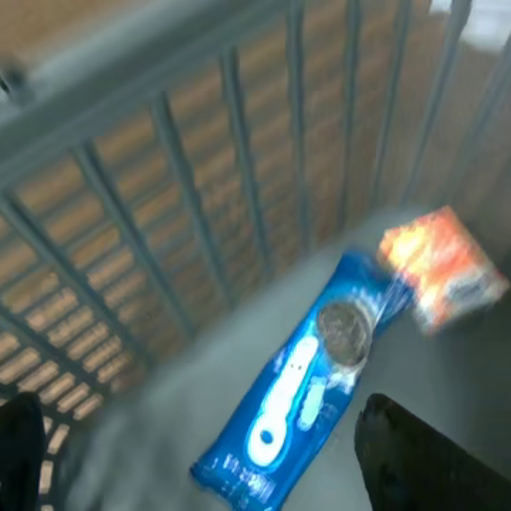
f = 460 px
### To move the orange packet at 432,253 onto the spot of the blue packet at 253,466 by the shortest path, which way does it go in the image, right or left?
left

### Is it false that the orange packet at 432,253 sits right of the photo's centre?
no

### If objects were handed over in order from the top of the image to the bottom, which of the blue packet at 253,466 or the orange packet at 432,253 would be handed over first?
the orange packet

